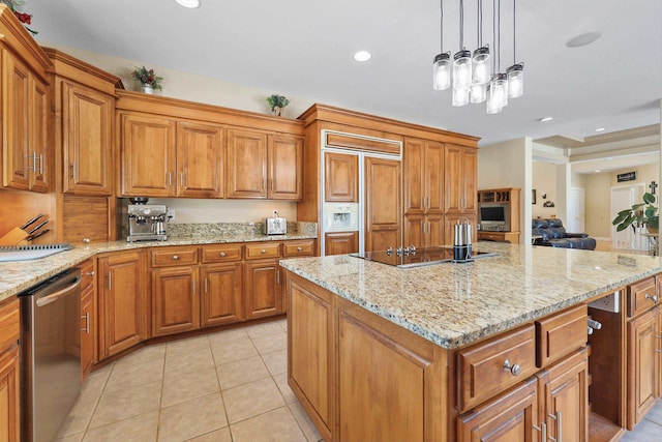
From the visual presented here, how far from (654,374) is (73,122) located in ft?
14.1

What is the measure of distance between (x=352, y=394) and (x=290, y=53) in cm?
290

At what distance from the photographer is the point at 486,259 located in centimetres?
182

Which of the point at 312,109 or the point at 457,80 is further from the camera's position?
the point at 312,109

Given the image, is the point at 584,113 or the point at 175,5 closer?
the point at 175,5

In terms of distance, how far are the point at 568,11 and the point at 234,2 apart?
2.56 meters

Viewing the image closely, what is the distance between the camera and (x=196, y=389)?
1945mm

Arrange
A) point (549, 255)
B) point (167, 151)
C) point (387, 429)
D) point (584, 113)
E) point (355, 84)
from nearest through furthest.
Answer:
1. point (387, 429)
2. point (549, 255)
3. point (167, 151)
4. point (355, 84)
5. point (584, 113)

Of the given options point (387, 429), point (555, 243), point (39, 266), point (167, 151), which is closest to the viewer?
point (387, 429)

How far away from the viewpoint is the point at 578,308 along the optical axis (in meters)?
1.11

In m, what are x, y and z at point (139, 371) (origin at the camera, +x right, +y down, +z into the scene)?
(-1.48, 1.16, 2.18)

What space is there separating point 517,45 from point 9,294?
3865mm

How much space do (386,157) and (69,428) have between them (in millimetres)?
3671

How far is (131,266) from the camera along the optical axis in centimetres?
239

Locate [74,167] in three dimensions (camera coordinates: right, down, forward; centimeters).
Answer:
(-206, -43, 227)

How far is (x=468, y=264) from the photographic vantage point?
1.64 meters

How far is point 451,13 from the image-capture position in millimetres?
2219

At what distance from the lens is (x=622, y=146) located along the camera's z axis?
22.0 ft

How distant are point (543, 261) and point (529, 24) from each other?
6.57ft

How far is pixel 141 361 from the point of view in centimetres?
232

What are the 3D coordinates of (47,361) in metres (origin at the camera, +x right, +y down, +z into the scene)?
(-1.35, 0.67, 1.34)

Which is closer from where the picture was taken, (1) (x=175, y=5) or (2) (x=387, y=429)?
(2) (x=387, y=429)

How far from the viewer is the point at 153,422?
1640 mm
